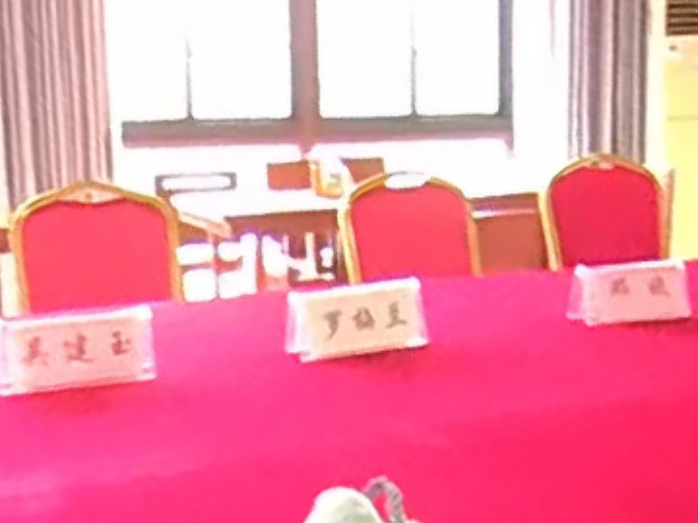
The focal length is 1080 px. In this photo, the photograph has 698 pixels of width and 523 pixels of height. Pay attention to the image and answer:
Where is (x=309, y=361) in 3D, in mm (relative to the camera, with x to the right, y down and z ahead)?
(-63, 161, 1751)

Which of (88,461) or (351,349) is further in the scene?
(351,349)

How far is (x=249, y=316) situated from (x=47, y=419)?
0.662 m

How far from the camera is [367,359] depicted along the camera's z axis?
1776 mm

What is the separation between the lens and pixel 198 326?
202.3 centimetres

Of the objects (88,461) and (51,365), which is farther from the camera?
(51,365)

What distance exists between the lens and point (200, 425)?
53.06 inches

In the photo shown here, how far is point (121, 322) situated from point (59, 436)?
1.102 feet

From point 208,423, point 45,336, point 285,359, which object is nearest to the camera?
point 208,423

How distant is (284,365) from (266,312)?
0.270 metres

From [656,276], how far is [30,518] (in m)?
1.313

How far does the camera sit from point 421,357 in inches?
68.88

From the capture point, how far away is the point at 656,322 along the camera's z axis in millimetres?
1996

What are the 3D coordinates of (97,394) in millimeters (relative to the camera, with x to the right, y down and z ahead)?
(-344, 182, 1507)

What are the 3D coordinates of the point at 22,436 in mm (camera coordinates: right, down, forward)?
(-398, 214, 1343)

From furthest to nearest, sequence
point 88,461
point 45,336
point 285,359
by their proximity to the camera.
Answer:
1. point 285,359
2. point 45,336
3. point 88,461

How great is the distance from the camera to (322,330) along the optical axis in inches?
68.58

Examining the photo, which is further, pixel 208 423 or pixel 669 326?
pixel 669 326

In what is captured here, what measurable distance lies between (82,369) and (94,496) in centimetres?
58.3

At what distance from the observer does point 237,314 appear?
2070mm

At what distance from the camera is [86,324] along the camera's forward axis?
161.2 centimetres

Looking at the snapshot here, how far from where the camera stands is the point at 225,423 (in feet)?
4.452

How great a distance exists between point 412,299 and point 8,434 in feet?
2.307
